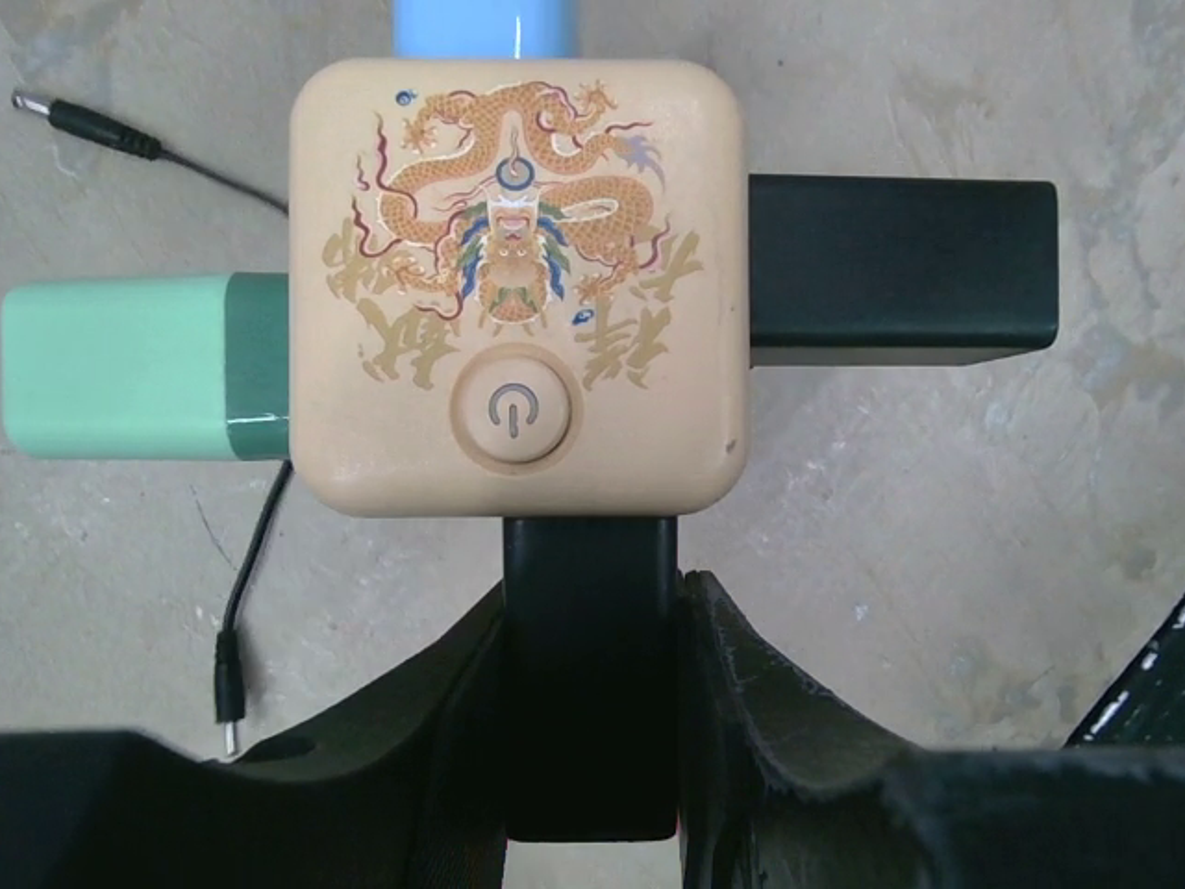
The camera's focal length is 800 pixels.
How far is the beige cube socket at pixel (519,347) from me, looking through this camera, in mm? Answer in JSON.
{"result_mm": 94}

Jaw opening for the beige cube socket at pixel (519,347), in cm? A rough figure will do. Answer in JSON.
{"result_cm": 5}

